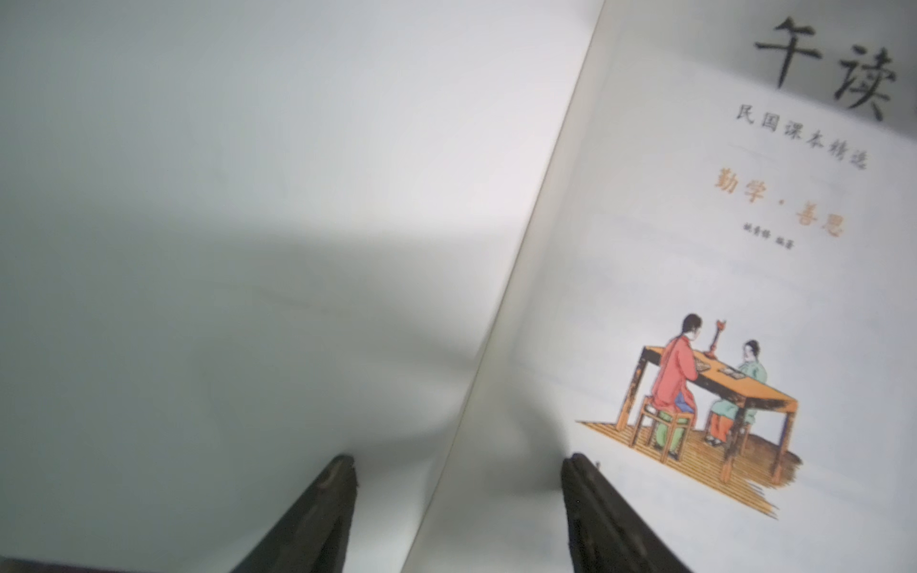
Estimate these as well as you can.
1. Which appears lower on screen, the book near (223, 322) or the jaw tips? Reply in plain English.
The jaw tips are lower in the frame.
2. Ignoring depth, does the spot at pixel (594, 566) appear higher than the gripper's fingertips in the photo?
No.
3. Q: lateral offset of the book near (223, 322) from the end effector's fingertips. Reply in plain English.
Probably 2.6 in to the left.
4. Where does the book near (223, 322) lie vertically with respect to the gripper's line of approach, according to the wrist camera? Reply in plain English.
Go 1.5 in up.
